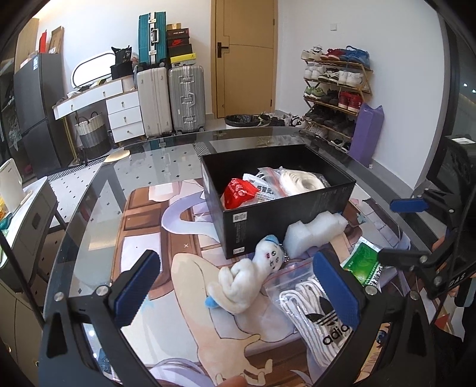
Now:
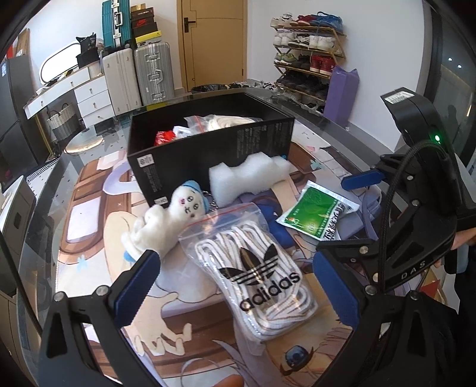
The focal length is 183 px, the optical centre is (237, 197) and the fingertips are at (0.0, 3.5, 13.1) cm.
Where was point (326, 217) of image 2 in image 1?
[373, 270]
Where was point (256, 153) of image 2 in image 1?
[324, 212]
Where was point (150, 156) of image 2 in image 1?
[245, 213]
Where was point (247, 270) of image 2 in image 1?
[326, 314]
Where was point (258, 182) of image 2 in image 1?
[324, 238]
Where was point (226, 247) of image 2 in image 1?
[308, 296]
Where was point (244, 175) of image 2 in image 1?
[316, 233]
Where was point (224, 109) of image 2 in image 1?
[286, 159]
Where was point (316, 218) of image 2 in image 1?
[365, 270]
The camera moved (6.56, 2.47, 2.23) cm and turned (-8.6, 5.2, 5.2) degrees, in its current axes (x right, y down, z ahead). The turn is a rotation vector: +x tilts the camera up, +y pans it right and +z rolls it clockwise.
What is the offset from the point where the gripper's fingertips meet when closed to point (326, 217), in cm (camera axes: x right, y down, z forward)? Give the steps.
Match in image 1: (373, 270)
Lens distortion: too large to triangulate
Depth ~ 16.0 cm
Right of the camera ~ 8.6 cm
Down from the camera ~ 1.8 cm
From the fingertips = (right, down, depth) - fingertips = (8.6, 1.8, 16.0) - (0.0, 3.5, 13.1) = (8.6, -1.7, 2.9) cm
Would closing now pinch that exact spot? no
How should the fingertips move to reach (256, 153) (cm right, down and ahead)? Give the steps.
Match in image 1: (324, 212)
Lens distortion: too large to triangulate
Depth ~ 19.0 cm
Right of the camera = (x - centre x) * depth / focal length = (256 - 237) * 19.0 / 183 = 2.0 cm
Down from the camera = (y - centre y) * depth / focal length = (153 - 197) * 19.0 / 183 = -4.6 cm
From the fingertips = (right, down, depth) - fingertips = (2.0, -4.6, 19.0) - (0.0, 3.5, 13.1) = (2.0, -8.1, 5.9) cm
Would closing now pinch that exact spot? no
